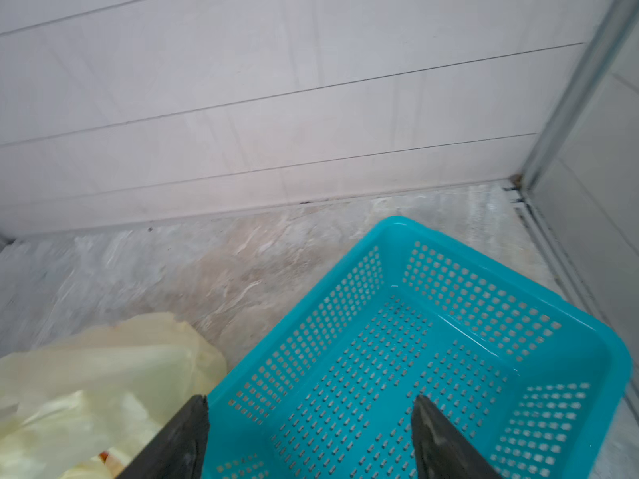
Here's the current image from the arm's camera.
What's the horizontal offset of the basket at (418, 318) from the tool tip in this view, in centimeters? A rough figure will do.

right: 16cm

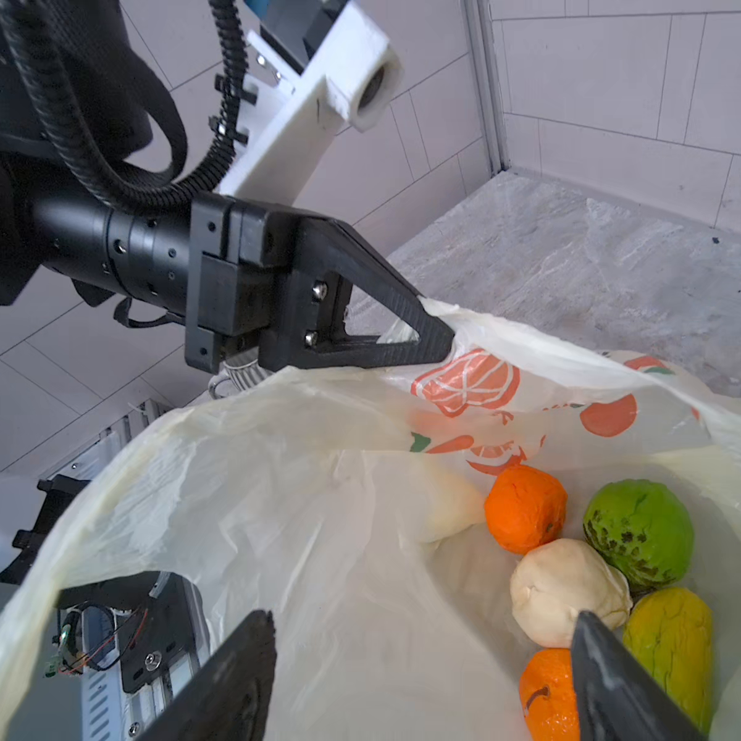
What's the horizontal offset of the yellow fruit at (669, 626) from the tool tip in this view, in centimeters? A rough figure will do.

right: 15cm

